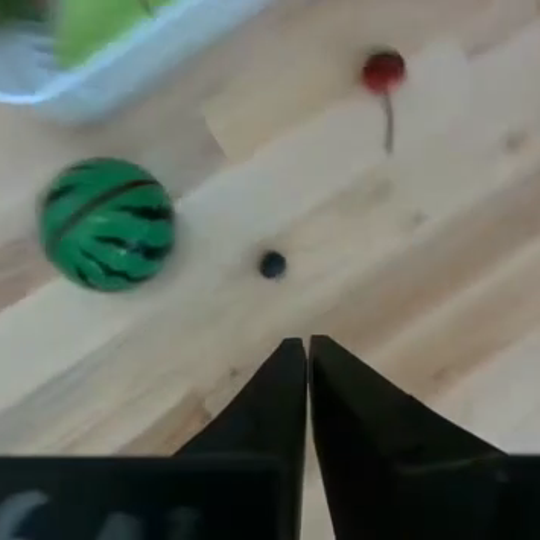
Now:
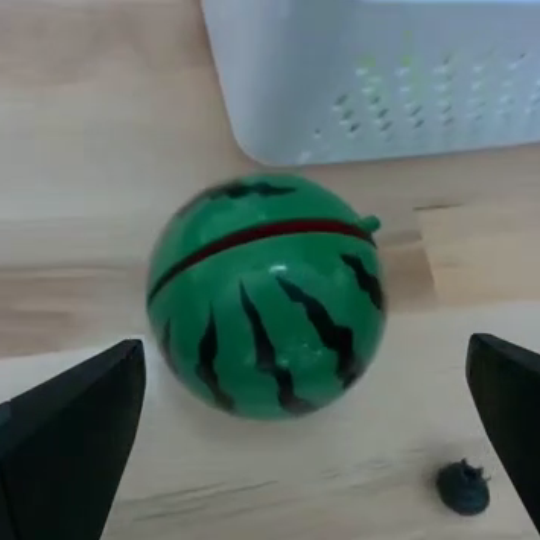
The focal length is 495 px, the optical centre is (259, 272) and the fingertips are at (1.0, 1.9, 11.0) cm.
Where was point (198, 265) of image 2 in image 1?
[60, 239]
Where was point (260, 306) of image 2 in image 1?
[90, 251]
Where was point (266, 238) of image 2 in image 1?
[79, 217]
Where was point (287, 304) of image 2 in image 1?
[102, 245]
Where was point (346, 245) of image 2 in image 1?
[120, 200]
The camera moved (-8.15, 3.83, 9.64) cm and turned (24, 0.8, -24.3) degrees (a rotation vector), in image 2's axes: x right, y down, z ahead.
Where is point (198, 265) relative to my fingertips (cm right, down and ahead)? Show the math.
In image 1: (60, 239)
Lens distortion: small
Without the rotation = (60, 239) rotated by (-24, -0.8, 24.3) degrees = (35, 361)
Disparity in x = 35 - 198 = -163 px
Pixels from centre = 35 - 259 = -224 px
Depth = (focal length * move right - pixels from centre * move ahead) / disparity = (495 * (-8.15) - (-224) * 9.64) / (-163) = (-4034.25 - (-2159.36)) / (-163) = -1874.89 / (-163) = 11.5 cm
Right of the camera = (x - centre x) * depth / focal length = (198 - 259) * 11.5 / 495 = -1.4 cm
Down from the camera = (y - centre y) * depth / focal length = (265 - 272) * 11.5 / 495 = -0.2 cm
Offset = (right, down, depth) - fingertips = (-1.4, -0.2, 11.5) - (1.0, 1.9, 11.0) = (-2.4, -2.1, 0.5) cm
If I closed now, would that point be between the fingertips? maybe
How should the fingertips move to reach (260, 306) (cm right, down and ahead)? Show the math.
In image 1: (90, 251)
Lens distortion: small
Without the rotation = (90, 251) rotated by (-24, -0.8, 24.3) degrees = (55, 385)
Disparity in x = 55 - 260 = -205 px
Pixels from centre = 55 - 259 = -204 px
Depth = (focal length * move right - pixels from centre * move ahead) / disparity = (495 * (-8.15) - (-204) * 9.64) / (-205) = (-4034.25 - (-1966.56)) / (-205) = -2067.69 / (-205) = 10.1 cm
Right of the camera = (x - centre x) * depth / focal length = (260 - 259) * 10.1 / 495 = 0.0 cm
Down from the camera = (y - centre y) * depth / focal length = (306 - 272) * 10.1 / 495 = 0.7 cm
Offset = (right, down, depth) - fingertips = (0.0, 0.7, 10.1) - (1.0, 1.9, 11.0) = (-1.0, -1.2, -0.9) cm
If I closed now, would that point be between the fingertips? maybe
